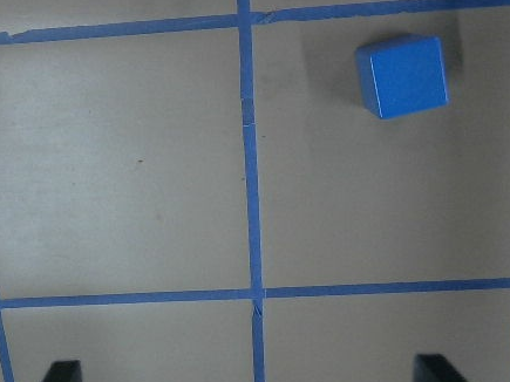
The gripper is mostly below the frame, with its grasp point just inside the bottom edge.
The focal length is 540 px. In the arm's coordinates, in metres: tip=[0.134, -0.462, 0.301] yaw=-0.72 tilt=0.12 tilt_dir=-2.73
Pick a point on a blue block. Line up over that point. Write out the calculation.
Blue block: pixel (403, 80)
Spot straight below the gripper: (239, 165)
Gap right in the image ≈ 0.116 m
Gap up in the image ≈ 0.071 m
Image right, in the arm's axes = (cos(yaw), sin(yaw)) = (cos(-0.72), sin(-0.72)) = (0.752, -0.659)
Image up, in the arm's axes = (-sin(yaw), cos(yaw)) = (0.659, 0.752)
Move = gap right × image right + gap up × image up = 0.116 × (0.752, -0.659) + 0.071 × (0.659, 0.752) = (0.134, -0.023) m
Goal = tip + move = (0.134, -0.462) + (0.134, -0.023) = (0.268, -0.485) m
Distance to move = √(0.134² + (-0.023)²) = 0.136 m
Already lined up (within 0.02 m)? 0.136 ≥ 0.02, so no
